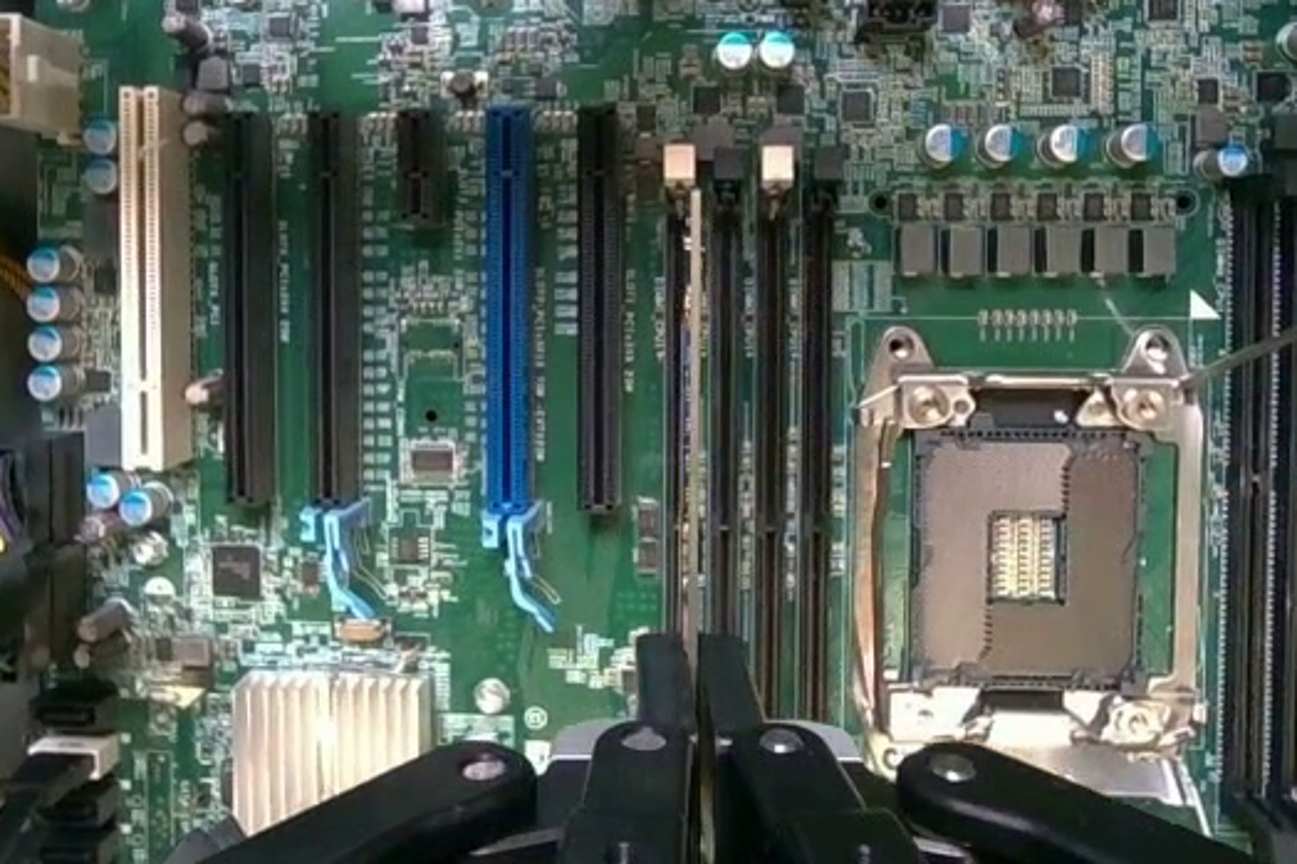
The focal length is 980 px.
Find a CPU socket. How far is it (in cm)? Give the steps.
Location: (1038, 550)
Edges: (850, 565), (1201, 565)
Size in the image = 1201 - 850 = 351 px
Physical size ≈ 7.8 cm
Depth = focal length * physical size / size in the image = 980 * 7.8 / 351 = 21.8 cm
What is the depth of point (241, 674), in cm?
23.3
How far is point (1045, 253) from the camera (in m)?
0.212
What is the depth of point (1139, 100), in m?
0.215
